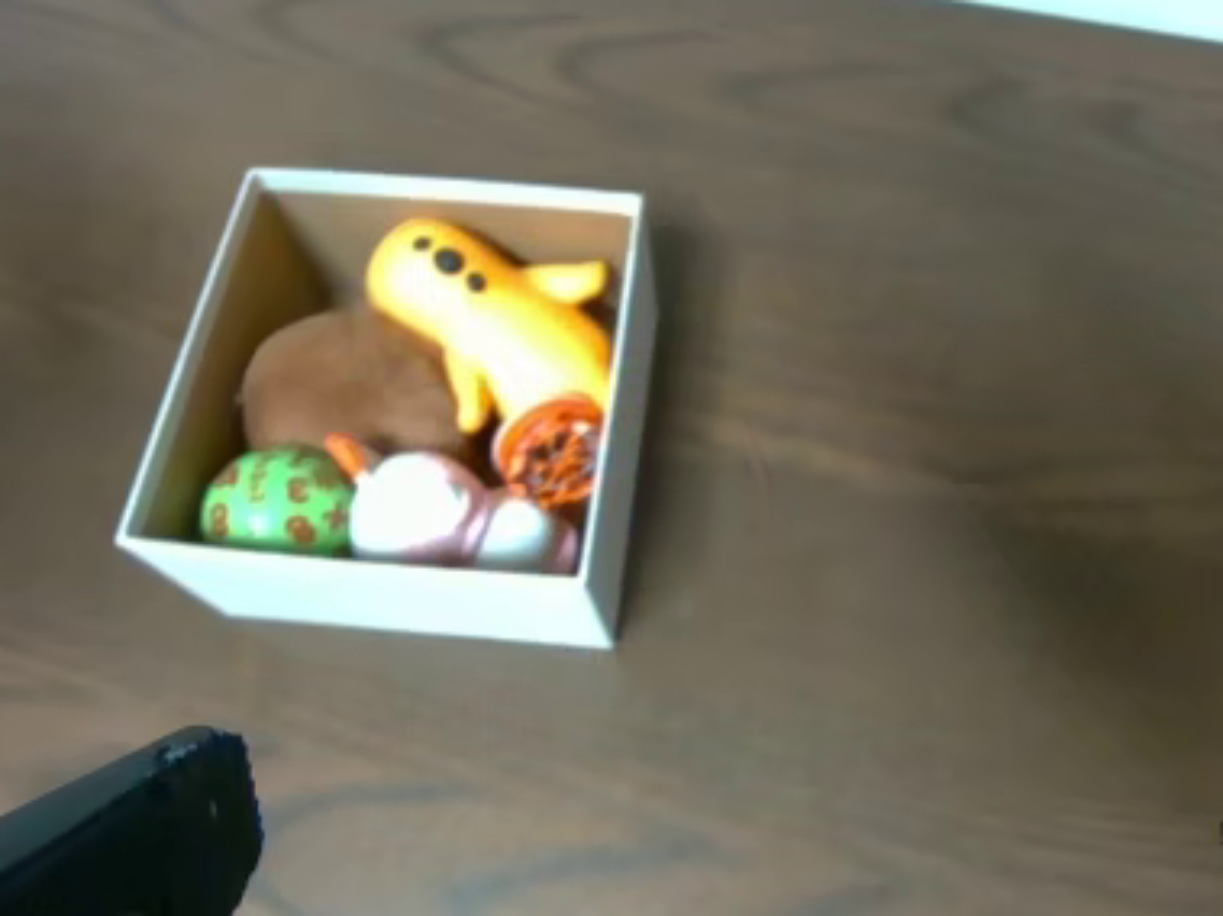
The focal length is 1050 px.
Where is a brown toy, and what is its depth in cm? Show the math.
Position in the image: (346, 375)
Opposite edges: (247, 374), (443, 383)
Apparent span = √((443 - 247)² + (383 - 374)²) = 196 px
True span ≈ 8.4 cm
Distance = focal length · true span / apparent span = 1050 · 8.4 / 196 = 45.0 cm
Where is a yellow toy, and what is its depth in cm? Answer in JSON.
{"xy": [492, 304], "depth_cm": 48.0}
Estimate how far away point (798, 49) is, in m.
0.651
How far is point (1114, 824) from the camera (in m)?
0.455
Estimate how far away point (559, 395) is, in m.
0.474
